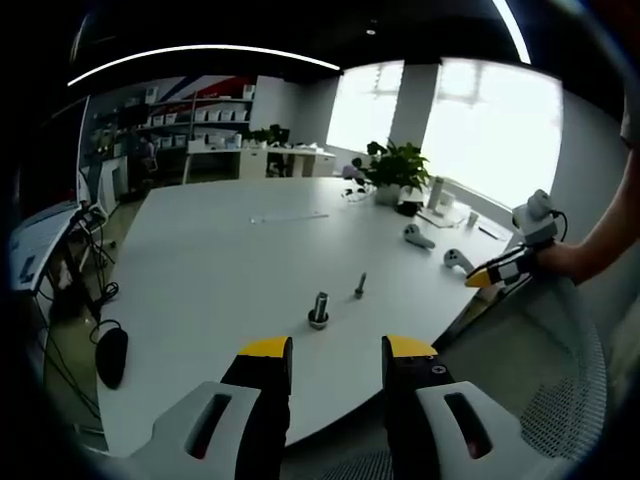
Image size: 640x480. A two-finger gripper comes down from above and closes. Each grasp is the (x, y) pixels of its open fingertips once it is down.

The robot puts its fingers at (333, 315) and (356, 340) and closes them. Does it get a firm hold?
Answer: No

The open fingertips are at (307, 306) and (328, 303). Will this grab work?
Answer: Yes

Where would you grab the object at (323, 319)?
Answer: [[302, 307], [337, 311]]

